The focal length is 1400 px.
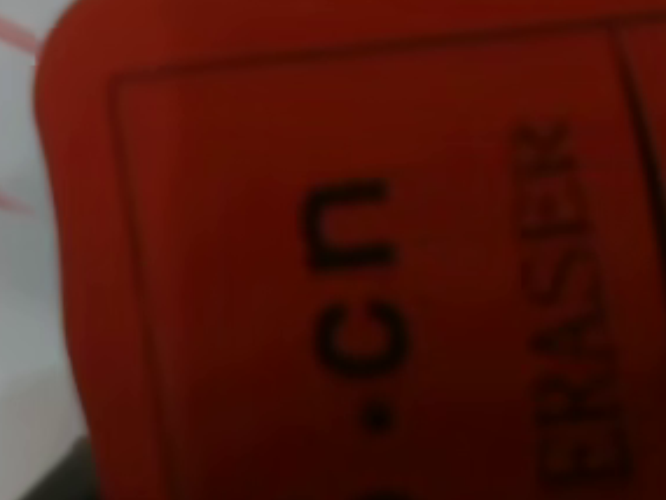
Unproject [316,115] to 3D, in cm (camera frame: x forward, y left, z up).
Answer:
(8.8, 0.1, 0.8)

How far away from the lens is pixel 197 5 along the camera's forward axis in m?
0.088

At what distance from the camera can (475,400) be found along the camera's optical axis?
0.091 m

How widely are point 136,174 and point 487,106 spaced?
22 mm

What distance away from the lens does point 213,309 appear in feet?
0.296

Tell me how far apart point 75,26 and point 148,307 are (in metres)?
0.018

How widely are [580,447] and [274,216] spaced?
0.081 feet

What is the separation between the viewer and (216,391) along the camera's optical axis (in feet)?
0.299

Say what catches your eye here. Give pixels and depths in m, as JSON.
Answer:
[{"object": "eraser", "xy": [470, 281], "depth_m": 0.089}]

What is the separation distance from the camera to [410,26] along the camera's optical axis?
0.087 meters

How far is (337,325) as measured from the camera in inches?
3.55

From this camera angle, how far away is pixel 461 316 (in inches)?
3.53

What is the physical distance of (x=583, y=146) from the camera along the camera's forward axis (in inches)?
3.45

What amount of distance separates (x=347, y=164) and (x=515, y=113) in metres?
0.011

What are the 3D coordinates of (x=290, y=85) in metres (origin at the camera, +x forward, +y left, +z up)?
(0.088, 0.003, 0.010)
